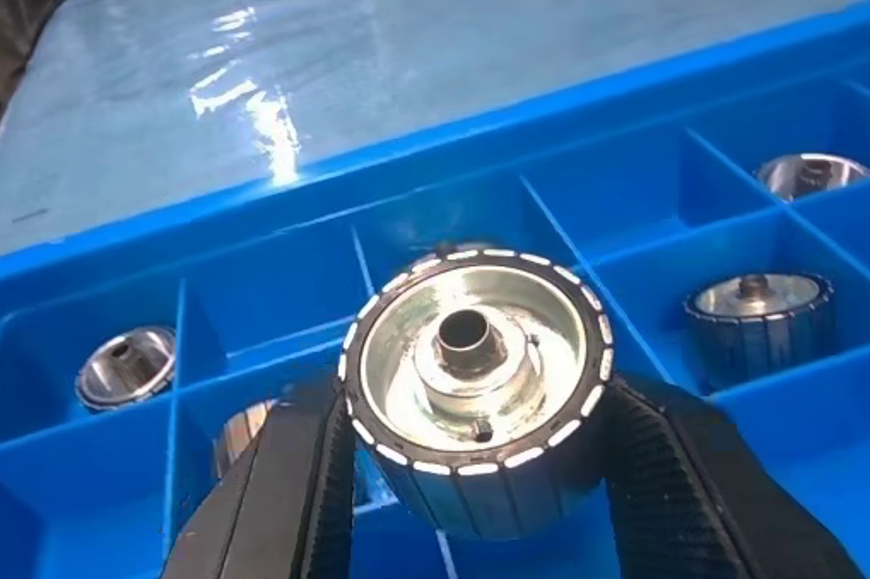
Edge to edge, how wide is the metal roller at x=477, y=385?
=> 34 millimetres
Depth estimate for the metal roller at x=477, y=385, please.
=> 86 millimetres
